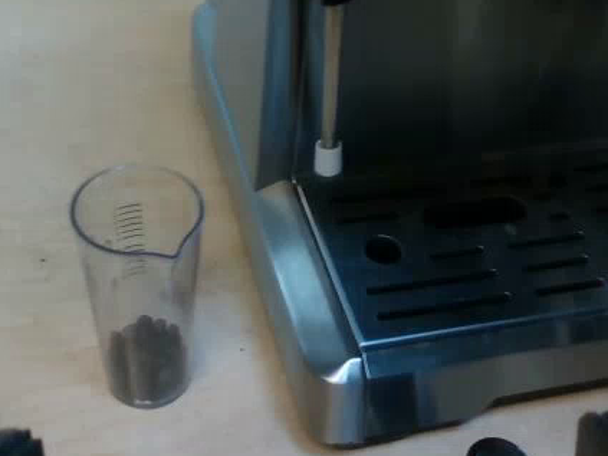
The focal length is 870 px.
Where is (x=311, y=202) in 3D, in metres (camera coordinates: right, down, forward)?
(0.004, -0.013, 0.439)

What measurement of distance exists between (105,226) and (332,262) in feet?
0.355

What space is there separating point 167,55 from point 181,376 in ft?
0.932

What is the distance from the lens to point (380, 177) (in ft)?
1.501

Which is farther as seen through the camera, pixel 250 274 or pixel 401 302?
pixel 250 274

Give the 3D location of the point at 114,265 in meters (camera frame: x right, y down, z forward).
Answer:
(-0.073, 0.014, 0.333)

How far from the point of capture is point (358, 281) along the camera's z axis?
15.89 inches

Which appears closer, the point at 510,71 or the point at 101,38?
the point at 510,71

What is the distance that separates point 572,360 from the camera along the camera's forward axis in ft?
1.330

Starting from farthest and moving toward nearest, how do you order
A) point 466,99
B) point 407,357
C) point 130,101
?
point 130,101, point 466,99, point 407,357

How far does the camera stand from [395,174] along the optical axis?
0.460 m

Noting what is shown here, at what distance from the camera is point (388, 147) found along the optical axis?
0.454 metres

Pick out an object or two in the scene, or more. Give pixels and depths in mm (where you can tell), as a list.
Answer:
- machine [246,97]: 448 mm
- glass [138,282]
- steam wand [325,82]: 393 mm
- drip tray [533,282]: 415 mm
- beans [148,356]: 379 mm

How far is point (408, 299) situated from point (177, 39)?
316mm

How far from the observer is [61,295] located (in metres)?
0.453

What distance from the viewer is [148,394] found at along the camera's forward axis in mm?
402

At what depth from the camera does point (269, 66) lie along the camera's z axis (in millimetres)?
406

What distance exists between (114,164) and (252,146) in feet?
0.398
